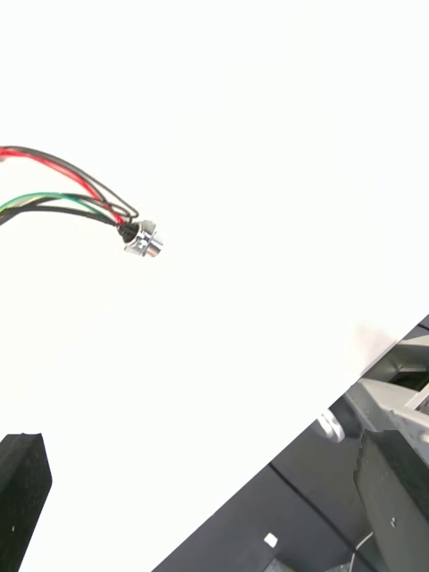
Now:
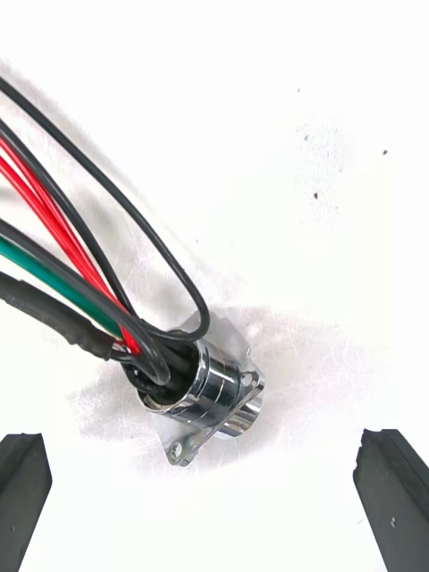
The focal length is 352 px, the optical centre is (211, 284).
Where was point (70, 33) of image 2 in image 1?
[87, 159]
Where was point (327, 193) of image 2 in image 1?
[165, 185]
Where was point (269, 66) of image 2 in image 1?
[138, 155]
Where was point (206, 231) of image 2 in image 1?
[133, 203]
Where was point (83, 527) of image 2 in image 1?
[118, 334]
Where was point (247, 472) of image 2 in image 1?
[175, 296]
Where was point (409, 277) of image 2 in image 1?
[203, 206]
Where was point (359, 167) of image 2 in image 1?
[172, 175]
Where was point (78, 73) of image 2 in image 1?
[90, 167]
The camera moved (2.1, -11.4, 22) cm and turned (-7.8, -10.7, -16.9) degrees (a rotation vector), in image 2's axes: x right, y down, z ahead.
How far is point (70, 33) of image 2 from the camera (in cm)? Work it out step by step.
In image 1: (87, 159)
Lens distortion: too large to triangulate
Estimated depth ≈ 7.5 cm
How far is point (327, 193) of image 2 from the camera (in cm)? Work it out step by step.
In image 1: (165, 185)
Lens distortion: small
With the camera's turn undone = (165, 185) rotated by (7.8, 10.7, 16.9) degrees = (269, 131)
Parallax in y = 131 - 193 = -62 px
Pixels from centre = 131 - 284 = -153 px
Depth = (focal length · move down - pixels from centre · move ahead) / parallax = (352 · (-11.4) - (-153) · 22) / (-62) = (-4012.8 - (-3366)) / (-62) = -646.8 / (-62) = 10.4 cm
